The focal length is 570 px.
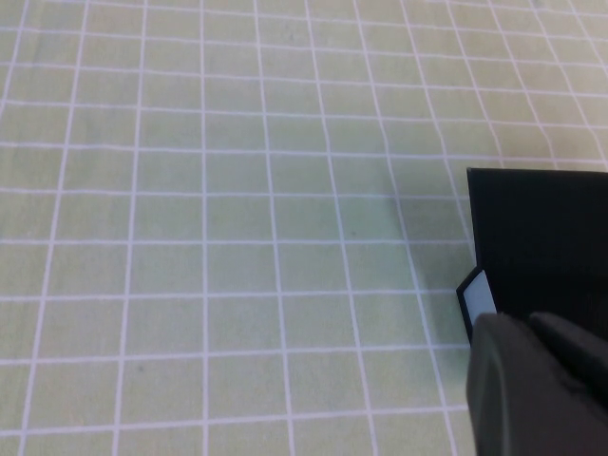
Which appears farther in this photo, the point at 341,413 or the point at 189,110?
the point at 189,110

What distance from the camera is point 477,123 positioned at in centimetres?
49.0

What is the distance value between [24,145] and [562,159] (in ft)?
1.38

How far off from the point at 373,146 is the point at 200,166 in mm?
138

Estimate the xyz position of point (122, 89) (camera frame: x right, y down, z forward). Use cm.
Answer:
(-14.0, -11.5, 45.3)

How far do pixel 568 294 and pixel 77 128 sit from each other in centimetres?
35.8

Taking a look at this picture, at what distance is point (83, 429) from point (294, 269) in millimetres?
159

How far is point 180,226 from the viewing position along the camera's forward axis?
1.294ft

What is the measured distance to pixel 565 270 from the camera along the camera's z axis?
1.216 ft

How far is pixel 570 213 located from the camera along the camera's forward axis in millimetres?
382

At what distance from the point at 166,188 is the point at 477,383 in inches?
13.04

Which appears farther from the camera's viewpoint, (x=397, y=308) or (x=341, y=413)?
(x=397, y=308)

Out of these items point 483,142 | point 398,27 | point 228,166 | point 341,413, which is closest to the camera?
point 341,413

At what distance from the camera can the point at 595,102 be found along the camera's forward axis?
20.74 inches

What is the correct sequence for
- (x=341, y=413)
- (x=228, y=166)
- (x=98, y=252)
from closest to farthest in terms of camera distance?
(x=341, y=413) → (x=98, y=252) → (x=228, y=166)

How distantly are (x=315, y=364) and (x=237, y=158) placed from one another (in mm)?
169

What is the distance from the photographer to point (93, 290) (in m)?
0.36

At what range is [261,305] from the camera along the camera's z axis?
14.64 inches

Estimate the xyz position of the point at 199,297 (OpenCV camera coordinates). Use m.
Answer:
(-0.065, 0.039, 0.368)

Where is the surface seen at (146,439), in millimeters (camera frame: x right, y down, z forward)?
(-85, 112, 319)

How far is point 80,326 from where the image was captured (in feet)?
1.14

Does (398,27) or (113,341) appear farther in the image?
(398,27)

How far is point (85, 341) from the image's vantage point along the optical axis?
343 millimetres
